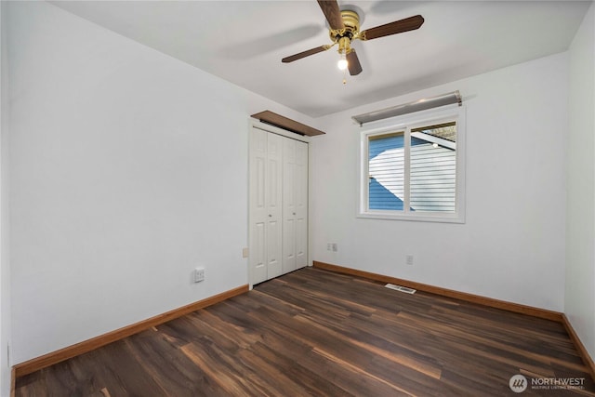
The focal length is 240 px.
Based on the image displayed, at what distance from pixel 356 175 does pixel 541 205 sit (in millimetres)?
1982

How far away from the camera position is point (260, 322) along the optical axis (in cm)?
223

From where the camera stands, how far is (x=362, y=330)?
6.85ft

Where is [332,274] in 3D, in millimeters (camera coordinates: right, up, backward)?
(525, -1148, -3604)

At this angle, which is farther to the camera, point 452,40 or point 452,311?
point 452,311

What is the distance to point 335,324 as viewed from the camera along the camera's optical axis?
7.21ft

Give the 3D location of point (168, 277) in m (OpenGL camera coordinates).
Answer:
(-1.23, -0.76, -2.29)

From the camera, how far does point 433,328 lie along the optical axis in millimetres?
2113

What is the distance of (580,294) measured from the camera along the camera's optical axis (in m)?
1.81

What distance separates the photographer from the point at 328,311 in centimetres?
243

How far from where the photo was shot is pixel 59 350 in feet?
5.54

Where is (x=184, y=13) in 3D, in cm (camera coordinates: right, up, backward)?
(-83, 137, -177)

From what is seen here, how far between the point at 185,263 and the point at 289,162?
2010 mm

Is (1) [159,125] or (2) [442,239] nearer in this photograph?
(1) [159,125]

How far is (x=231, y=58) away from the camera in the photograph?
2318 mm

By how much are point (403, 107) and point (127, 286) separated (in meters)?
3.46

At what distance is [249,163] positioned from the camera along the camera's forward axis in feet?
9.91

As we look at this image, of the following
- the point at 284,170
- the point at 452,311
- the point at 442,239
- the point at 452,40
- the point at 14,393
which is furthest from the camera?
the point at 284,170

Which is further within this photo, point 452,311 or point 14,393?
point 452,311

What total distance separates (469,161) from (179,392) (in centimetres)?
331

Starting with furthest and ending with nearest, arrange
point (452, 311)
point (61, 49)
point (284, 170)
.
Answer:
1. point (284, 170)
2. point (452, 311)
3. point (61, 49)

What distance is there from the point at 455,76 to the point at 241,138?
100 inches

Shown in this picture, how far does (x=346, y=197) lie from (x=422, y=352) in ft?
7.32
